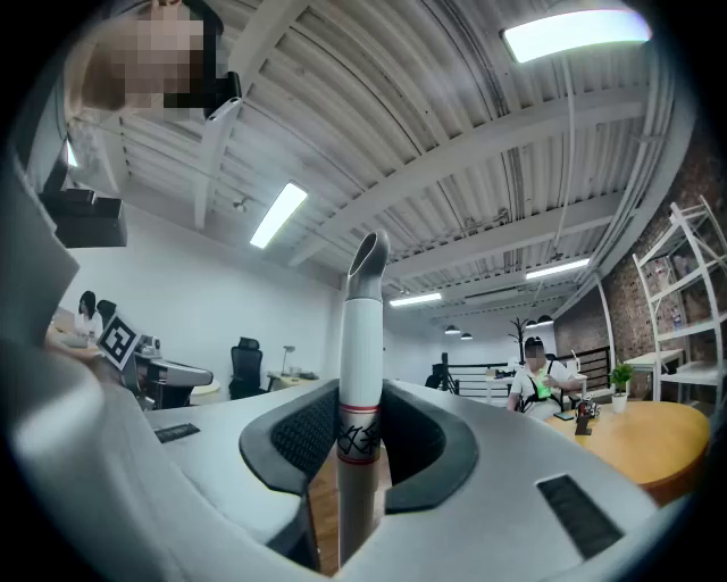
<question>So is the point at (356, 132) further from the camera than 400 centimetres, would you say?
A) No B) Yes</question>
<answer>A)</answer>
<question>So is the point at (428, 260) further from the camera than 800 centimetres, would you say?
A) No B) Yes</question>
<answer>A)</answer>
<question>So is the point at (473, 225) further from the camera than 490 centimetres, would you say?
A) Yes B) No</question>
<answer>B)</answer>
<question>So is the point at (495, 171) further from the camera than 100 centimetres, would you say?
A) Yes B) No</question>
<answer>A)</answer>
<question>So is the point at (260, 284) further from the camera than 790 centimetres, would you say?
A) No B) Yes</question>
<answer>A)</answer>
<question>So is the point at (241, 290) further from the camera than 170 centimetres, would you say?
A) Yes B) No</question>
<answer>A)</answer>
